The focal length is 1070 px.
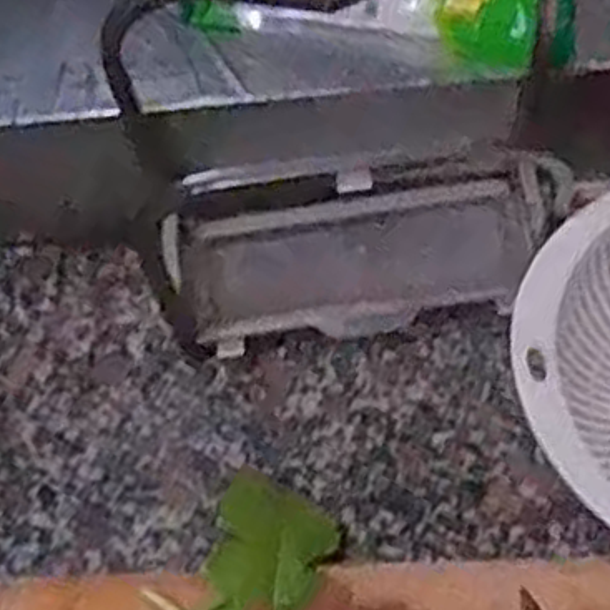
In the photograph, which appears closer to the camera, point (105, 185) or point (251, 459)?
point (251, 459)

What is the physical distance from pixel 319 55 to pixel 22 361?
0.26m

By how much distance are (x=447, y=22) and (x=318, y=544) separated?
0.28m

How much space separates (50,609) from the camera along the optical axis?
1.846 ft

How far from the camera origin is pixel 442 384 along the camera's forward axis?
62.3 cm

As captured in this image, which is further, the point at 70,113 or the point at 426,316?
the point at 426,316

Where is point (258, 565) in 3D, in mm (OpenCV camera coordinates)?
(-23, 134, 552)

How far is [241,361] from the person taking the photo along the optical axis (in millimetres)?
636

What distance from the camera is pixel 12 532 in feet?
1.99

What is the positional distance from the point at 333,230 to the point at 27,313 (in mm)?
193

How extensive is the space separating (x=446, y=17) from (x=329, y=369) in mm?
211

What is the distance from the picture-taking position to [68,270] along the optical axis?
0.67 m

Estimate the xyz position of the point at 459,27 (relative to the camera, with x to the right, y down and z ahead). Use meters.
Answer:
(0.083, -0.148, 0.568)

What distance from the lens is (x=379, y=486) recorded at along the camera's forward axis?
0.60 metres

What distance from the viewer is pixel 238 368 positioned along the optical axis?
2.090ft

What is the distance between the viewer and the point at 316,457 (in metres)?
0.61

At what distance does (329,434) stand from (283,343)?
65 millimetres

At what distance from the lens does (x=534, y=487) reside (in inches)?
23.30

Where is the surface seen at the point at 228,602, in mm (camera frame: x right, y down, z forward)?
(-39, 152, 551)

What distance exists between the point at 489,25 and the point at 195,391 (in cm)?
26.6
